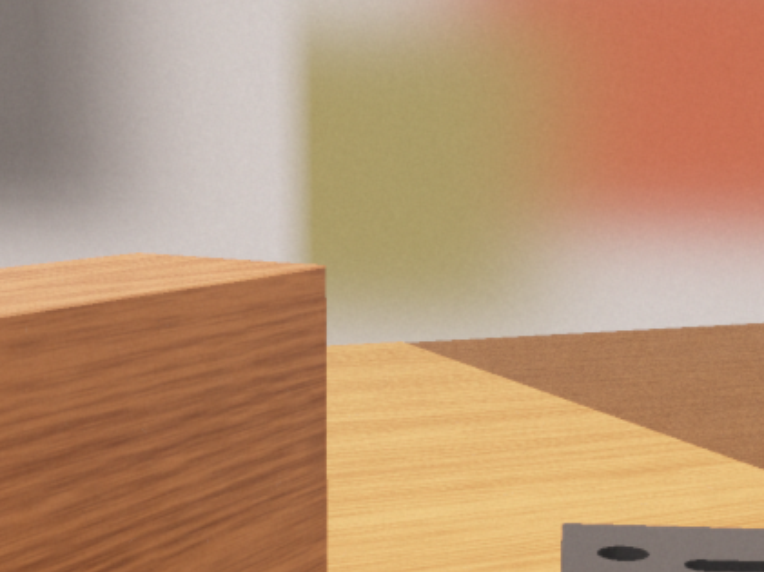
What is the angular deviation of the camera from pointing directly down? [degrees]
84

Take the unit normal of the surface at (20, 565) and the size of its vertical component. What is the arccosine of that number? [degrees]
90

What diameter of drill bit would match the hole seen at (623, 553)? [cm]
1

